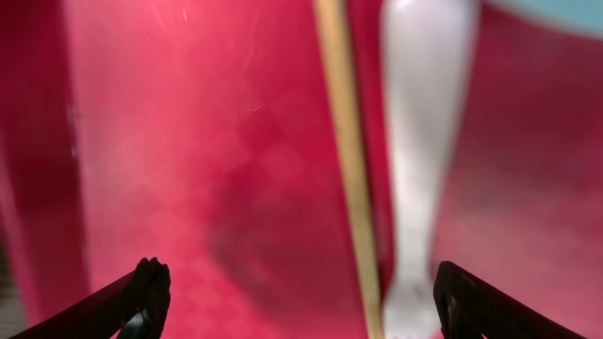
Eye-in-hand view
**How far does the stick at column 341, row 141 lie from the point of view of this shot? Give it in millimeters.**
94 millimeters.

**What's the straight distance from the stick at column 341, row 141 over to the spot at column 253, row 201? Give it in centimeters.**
3.7 centimeters.

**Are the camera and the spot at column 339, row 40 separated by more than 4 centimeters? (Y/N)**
Y.

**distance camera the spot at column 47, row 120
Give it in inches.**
3.5 inches.

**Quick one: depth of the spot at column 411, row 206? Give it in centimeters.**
10.5 centimeters.

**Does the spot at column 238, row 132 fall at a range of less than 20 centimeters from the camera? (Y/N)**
Y.

